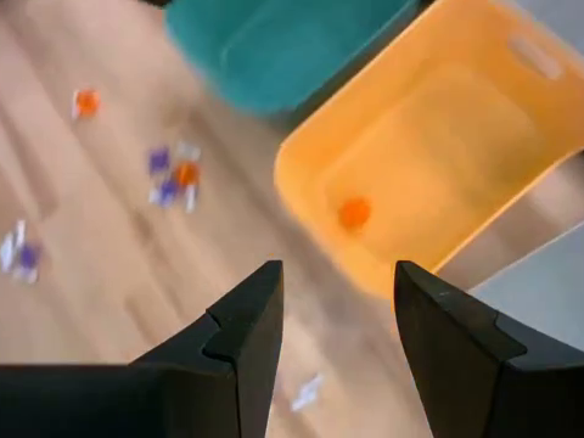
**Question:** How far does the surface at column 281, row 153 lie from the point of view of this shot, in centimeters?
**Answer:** Approx. 28.5 centimeters

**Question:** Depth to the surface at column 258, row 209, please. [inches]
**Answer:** Approx. 14.6 inches

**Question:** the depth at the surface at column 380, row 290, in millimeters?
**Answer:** Approx. 257 millimeters

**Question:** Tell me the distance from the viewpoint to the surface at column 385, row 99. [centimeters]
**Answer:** Approx. 32.3 centimeters

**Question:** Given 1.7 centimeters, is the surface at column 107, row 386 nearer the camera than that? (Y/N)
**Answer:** N

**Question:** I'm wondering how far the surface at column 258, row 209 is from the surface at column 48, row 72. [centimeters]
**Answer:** Approx. 30.6 centimeters

